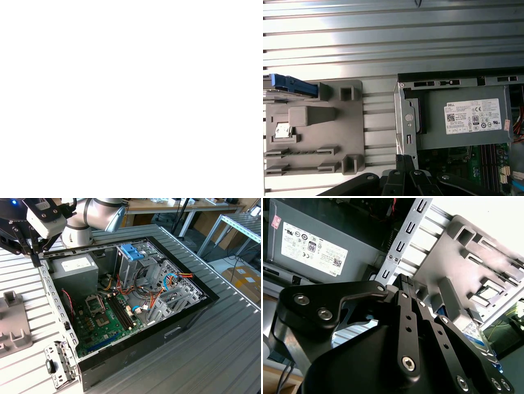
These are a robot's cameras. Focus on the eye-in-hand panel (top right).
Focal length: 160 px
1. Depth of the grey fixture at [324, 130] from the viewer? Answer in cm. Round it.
Along the camera's viewing axis, the grey fixture at [324, 130] is 36 centimetres out.
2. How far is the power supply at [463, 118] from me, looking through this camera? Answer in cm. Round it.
From the viewpoint of this photo, the power supply at [463, 118] is 22 centimetres away.
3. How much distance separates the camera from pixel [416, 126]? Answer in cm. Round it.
The z-distance from the camera to pixel [416, 126] is 20 centimetres.
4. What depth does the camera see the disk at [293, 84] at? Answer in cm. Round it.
As far as I can tell, the disk at [293, 84] is 25 centimetres from the camera.
